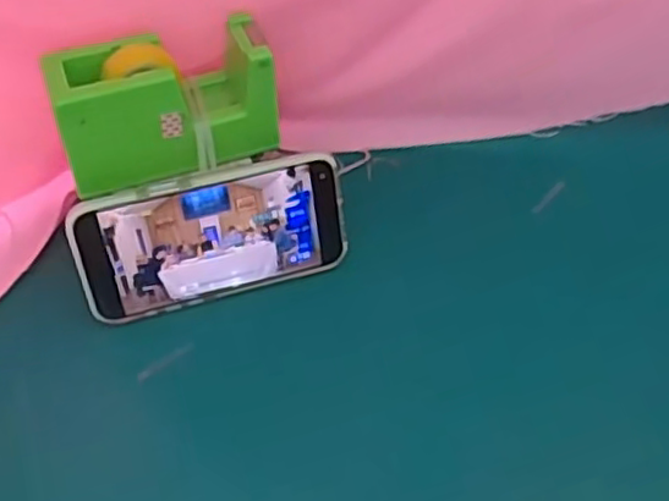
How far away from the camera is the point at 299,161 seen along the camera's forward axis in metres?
0.47

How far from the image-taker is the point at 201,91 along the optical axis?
19.43 inches

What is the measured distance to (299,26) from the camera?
0.51 meters

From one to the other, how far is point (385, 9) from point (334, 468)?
12.13 inches

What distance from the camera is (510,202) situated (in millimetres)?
539

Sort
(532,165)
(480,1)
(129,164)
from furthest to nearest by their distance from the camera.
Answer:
(532,165) → (480,1) → (129,164)

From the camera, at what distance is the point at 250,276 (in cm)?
48.9

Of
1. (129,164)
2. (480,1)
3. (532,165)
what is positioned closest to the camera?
(129,164)

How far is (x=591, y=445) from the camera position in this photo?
48.3cm

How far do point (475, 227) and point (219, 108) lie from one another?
7.61 inches

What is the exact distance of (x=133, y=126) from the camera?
1.474 ft

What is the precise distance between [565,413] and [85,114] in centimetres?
34.6

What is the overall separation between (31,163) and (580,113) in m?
0.39

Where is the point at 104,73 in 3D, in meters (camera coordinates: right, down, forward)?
(-0.132, -0.101, 0.443)

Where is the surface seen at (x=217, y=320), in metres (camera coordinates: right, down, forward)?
(-0.078, 0.047, 0.515)

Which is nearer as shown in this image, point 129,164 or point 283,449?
point 129,164

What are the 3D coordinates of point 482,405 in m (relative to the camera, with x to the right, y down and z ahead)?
(0.099, 0.104, 0.518)

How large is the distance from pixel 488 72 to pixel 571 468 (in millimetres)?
269

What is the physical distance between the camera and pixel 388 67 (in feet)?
1.74

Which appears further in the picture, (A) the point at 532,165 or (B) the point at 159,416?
(A) the point at 532,165

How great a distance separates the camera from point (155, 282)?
0.47m

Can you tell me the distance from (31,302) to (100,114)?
5.31 inches
